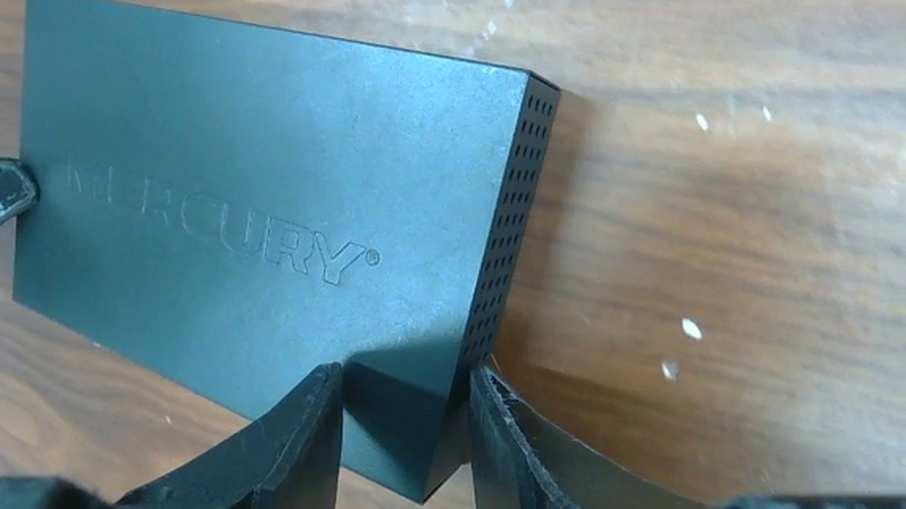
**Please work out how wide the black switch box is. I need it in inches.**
4 inches.

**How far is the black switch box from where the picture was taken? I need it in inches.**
6 inches.

